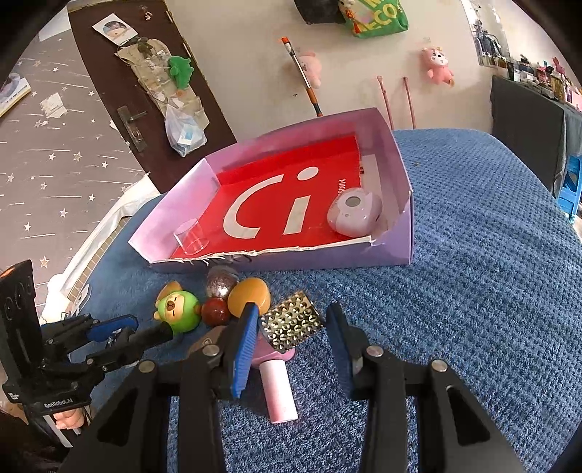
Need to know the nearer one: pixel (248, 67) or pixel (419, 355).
Pixel (419, 355)
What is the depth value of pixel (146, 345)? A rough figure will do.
14 cm
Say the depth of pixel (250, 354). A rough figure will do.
9 cm
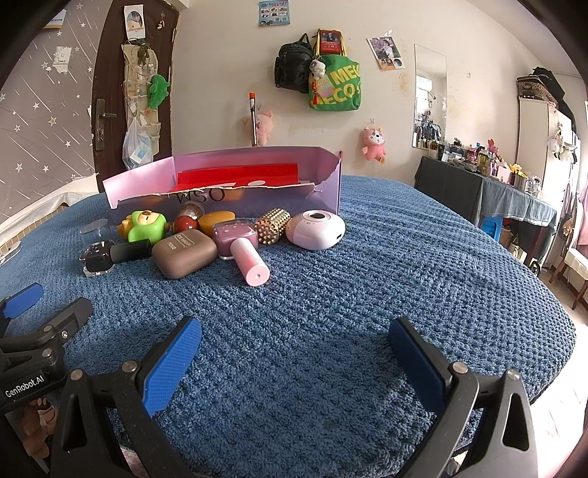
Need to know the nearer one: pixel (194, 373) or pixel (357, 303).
Pixel (194, 373)
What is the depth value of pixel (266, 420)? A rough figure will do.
7 cm
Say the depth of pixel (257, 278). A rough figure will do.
14 cm
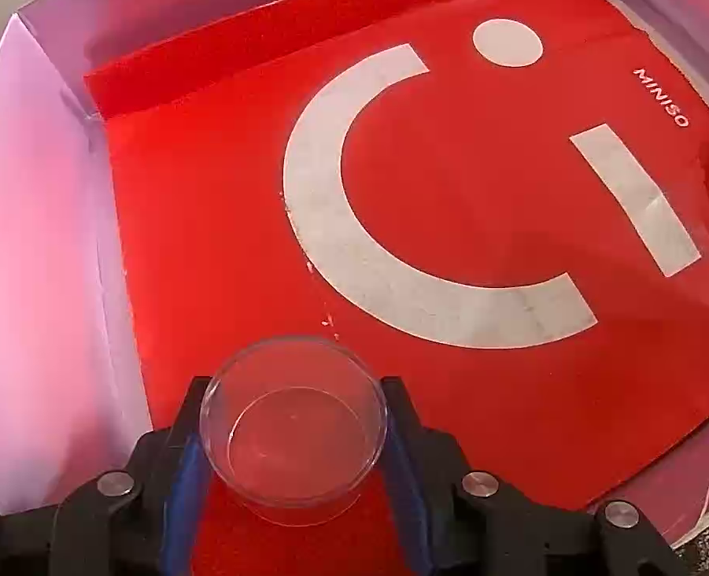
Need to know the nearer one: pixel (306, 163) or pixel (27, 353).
Pixel (27, 353)
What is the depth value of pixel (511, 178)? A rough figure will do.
16 cm
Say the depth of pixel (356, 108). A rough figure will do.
17 cm
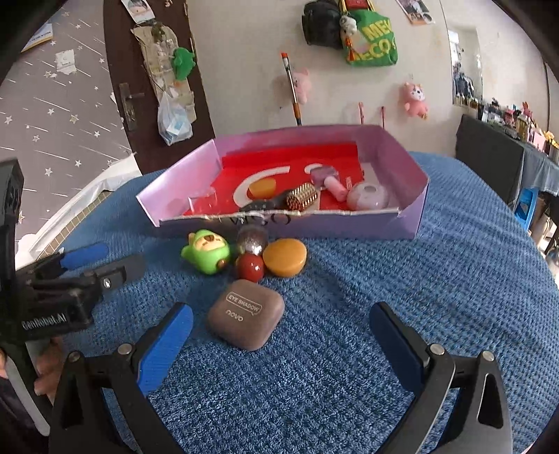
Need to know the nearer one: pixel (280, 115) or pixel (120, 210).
Pixel (120, 210)
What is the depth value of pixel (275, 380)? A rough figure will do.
12 cm
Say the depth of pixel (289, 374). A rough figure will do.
12 cm
